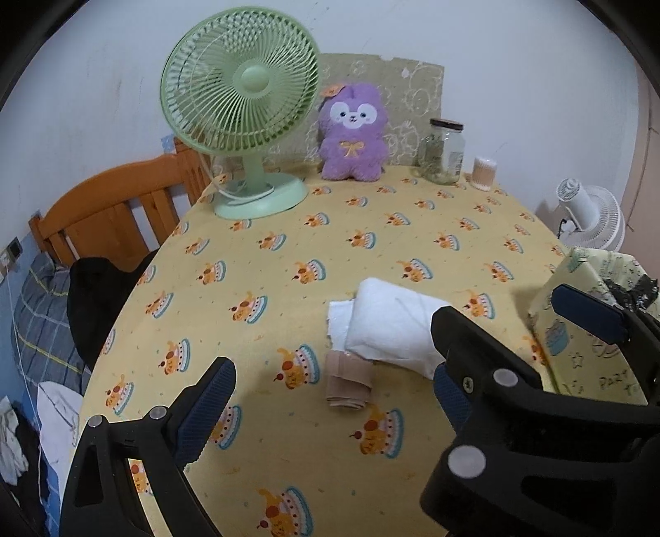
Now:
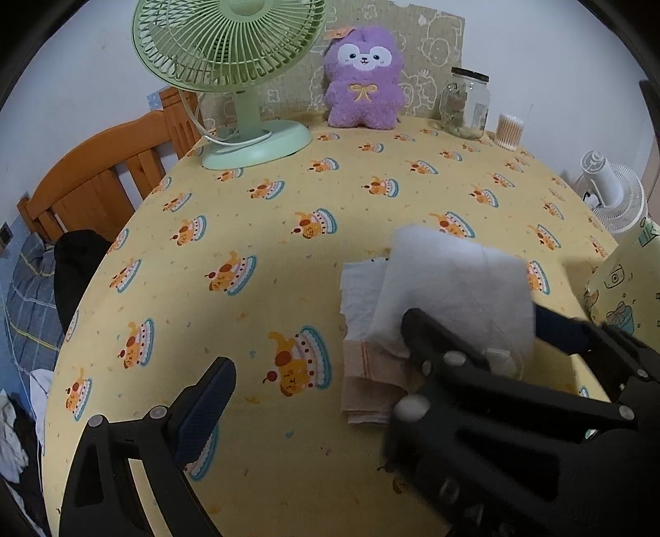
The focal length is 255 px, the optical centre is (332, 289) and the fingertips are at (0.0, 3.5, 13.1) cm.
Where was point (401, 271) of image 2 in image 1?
[364, 308]
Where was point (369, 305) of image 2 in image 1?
[346, 329]
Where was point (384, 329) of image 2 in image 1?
[351, 344]
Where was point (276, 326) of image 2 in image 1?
[283, 344]
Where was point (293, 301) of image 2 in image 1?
[294, 328]
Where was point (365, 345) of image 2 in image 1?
[341, 355]
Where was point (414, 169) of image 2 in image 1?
[390, 221]
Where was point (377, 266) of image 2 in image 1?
[352, 304]
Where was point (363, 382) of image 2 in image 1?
[339, 379]
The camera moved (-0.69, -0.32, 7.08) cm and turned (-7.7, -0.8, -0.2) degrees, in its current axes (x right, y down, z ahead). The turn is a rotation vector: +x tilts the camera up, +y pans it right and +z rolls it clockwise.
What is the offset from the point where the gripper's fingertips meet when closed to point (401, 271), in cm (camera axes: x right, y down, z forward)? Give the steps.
Match in image 1: (364, 308)
Lens distortion: small
With the camera's turn undone = (364, 308) rotated by (7.7, 0.8, 0.2) degrees = (368, 274)
Shift in x = 368 - 401 = -33 px
Pixels from centre = 368 - 332 = 36 px
Depth = (focal length · move right - pixels from centre · move ahead) / shift = (255 · (-0.69) - 36 · 7.08) / (-33) = (-175.95 - 254.88) / (-33) = -430.83 / (-33) = 13.1 cm
Right of the camera = (x - centre x) · depth / focal length = (401 - 332) · 13.1 / 255 = 3.5 cm
Down from the camera = (y - centre y) · depth / focal length = (271 - 289) · 13.1 / 255 = -0.9 cm
Offset = (right, down, depth) - fingertips = (3.5, -0.9, 13.1) - (0.0, 3.5, 13.1) = (3.5, -4.4, 0.0) cm
Between the fingers? no
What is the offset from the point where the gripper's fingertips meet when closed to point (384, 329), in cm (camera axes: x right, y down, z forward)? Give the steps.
Match in image 1: (351, 344)
Lens distortion: small
With the camera's turn undone = (351, 344) rotated by (7.7, 0.8, 0.2) degrees = (354, 309)
Shift in x = 354 - 384 = -30 px
Pixels from centre = 354 - 332 = 22 px
Depth = (focal length · move right - pixels from centre · move ahead) / shift = (255 · (-0.69) - 22 · 7.08) / (-30) = (-175.95 - 155.76) / (-30) = -331.71 / (-30) = 11.1 cm
Right of the camera = (x - centre x) · depth / focal length = (384 - 332) · 11.1 / 255 = 2.3 cm
Down from the camera = (y - centre y) · depth / focal length = (329 - 289) · 11.1 / 255 = 1.7 cm
Offset = (right, down, depth) - fingertips = (2.3, 1.7, 11.1) - (0.0, 3.5, 13.1) = (2.3, -1.8, -2.0) cm
Between the fingers? no
